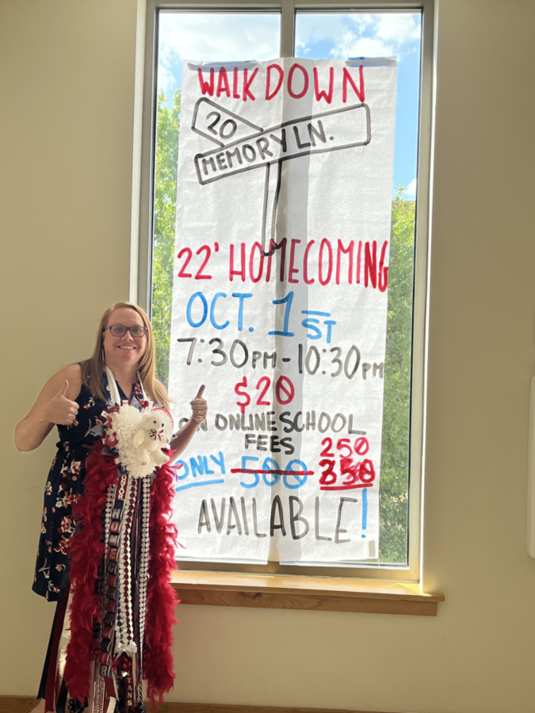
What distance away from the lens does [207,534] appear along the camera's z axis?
209cm

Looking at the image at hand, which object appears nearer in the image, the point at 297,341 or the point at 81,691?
the point at 81,691

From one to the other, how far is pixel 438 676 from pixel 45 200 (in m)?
2.23

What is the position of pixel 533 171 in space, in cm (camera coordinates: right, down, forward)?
(95, -66, 194)

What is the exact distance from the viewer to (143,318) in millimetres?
1731

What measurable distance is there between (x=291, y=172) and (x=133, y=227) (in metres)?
0.64

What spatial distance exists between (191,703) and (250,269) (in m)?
1.60

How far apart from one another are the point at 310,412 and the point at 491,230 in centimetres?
93

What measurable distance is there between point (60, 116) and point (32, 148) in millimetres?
156

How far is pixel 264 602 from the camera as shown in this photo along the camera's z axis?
1.94 m

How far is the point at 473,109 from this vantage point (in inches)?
77.0

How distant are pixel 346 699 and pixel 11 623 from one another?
123 centimetres

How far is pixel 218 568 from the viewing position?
6.86 ft

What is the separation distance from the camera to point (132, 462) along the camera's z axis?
5.10 feet

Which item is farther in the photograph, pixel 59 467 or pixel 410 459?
pixel 410 459

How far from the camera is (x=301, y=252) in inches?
82.6

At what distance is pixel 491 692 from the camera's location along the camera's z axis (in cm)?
190

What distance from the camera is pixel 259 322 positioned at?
6.90 ft

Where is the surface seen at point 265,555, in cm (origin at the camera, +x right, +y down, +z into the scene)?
(-1, 76, 208)

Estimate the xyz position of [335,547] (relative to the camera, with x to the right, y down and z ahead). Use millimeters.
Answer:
(260, 727, 2068)

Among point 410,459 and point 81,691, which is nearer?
point 81,691
